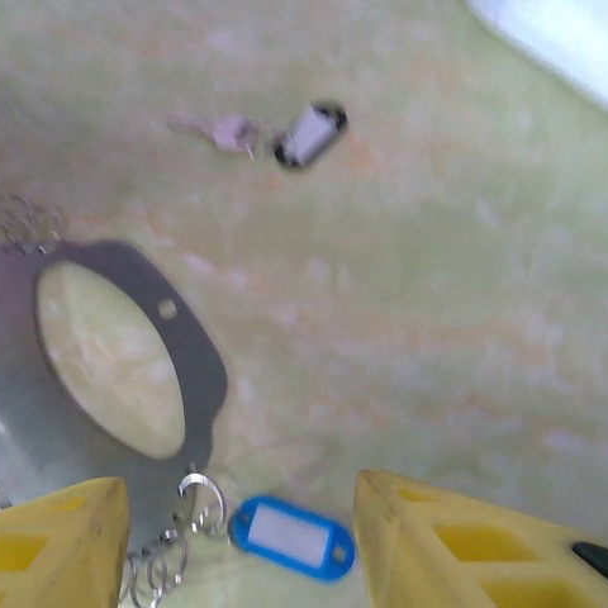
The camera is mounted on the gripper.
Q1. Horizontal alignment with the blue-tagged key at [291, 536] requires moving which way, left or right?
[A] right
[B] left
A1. [A]

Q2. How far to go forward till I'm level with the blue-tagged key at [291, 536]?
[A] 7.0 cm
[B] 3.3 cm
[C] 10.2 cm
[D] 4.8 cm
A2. [A]

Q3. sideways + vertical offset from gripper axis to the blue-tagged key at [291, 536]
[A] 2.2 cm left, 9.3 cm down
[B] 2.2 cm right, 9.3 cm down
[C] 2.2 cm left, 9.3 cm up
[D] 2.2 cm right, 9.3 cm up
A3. [B]

